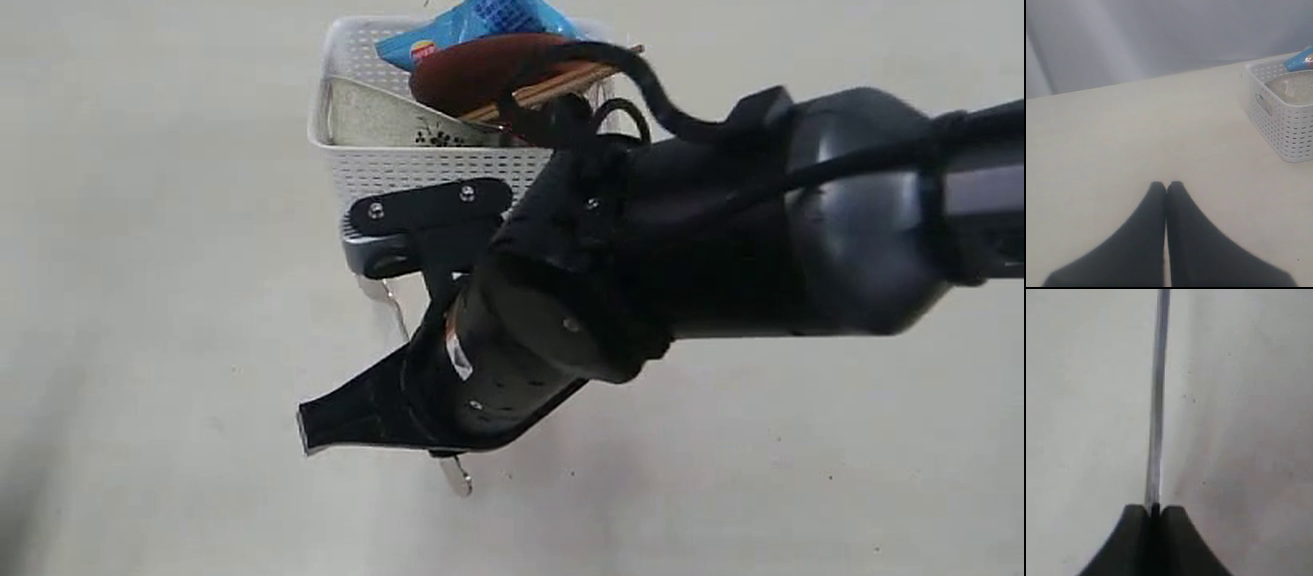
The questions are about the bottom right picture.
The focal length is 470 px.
### How much is the distance from the thin steel utensil at [1161, 355] to the spot at pixel [1276, 410]?
The real-world distance between the thin steel utensil at [1161, 355] and the spot at pixel [1276, 410] is approximately 0.044 metres.

### What's the depth of the thin steel utensil at [1161, 355] in this frame?
The thin steel utensil at [1161, 355] sits 0.165 metres from the camera.

### what is distance of the spot at pixel [1150, 483] to the camera
In camera coordinates, the spot at pixel [1150, 483] has a depth of 0.167 metres.

### Find the distance between the spot at pixel [1186, 398] and the camera.
The scene depth at the spot at pixel [1186, 398] is 0.165 metres.

